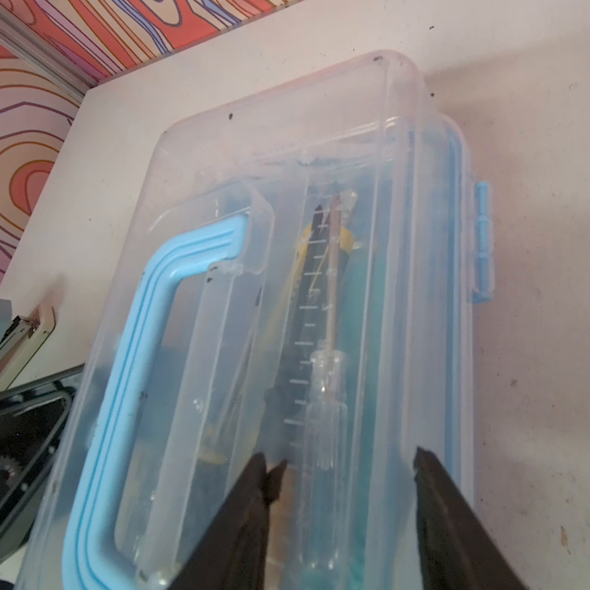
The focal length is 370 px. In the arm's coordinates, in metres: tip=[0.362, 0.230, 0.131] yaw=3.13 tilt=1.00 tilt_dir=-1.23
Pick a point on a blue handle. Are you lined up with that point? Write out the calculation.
Blue handle: pixel (97, 570)
Where the gripper would land if it went straight down: (365, 469)
Offset right in the image ≈ -0.090 m
Offset up in the image ≈ -0.028 m
Image right, in the arm's axes = (cos(yaw), sin(yaw)) = (cos(3.13), sin(3.13)) = (-1.000, 0.012)
Image up, in the arm's axes = (-sin(yaw), cos(yaw)) = (-0.012, -1.000)
Move = offset right × image right + offset up × image up = -0.090 × (-1.000, 0.012) + (-0.028) × (-0.012, -1.000) = (0.090, 0.027) m
New position = tip + move = (0.362, 0.230) + (0.090, 0.027) = (0.452, 0.257) m
Length of the move = √(0.090² + 0.027²) = 0.094 m
Lined up (within 0.02 m)? 0.094 ≥ 0.02, so no
